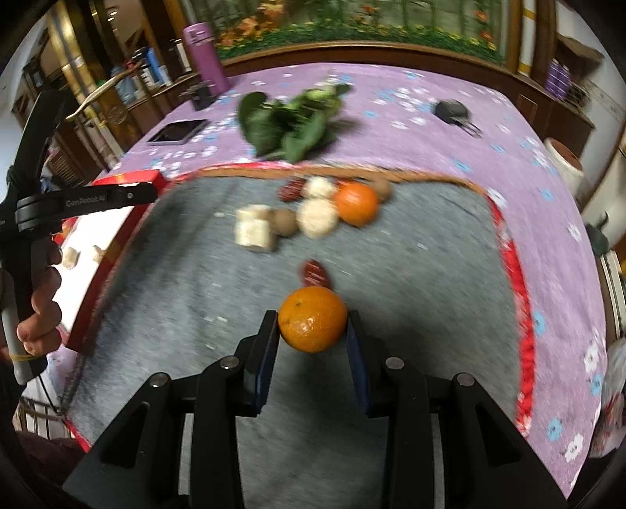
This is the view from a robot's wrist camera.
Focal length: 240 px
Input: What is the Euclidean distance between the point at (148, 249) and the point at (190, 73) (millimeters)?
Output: Around 1594 millimeters.
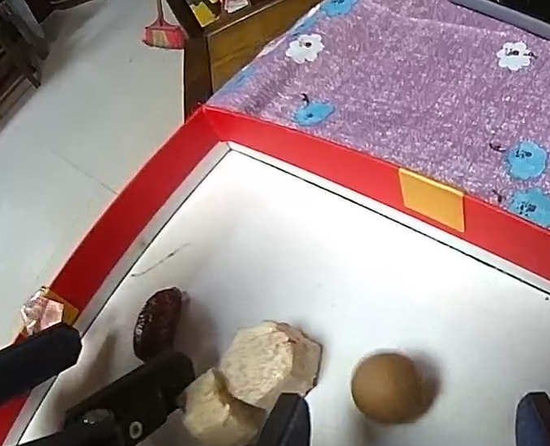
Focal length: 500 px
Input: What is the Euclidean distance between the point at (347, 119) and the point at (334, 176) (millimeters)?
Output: Around 47 millimeters.
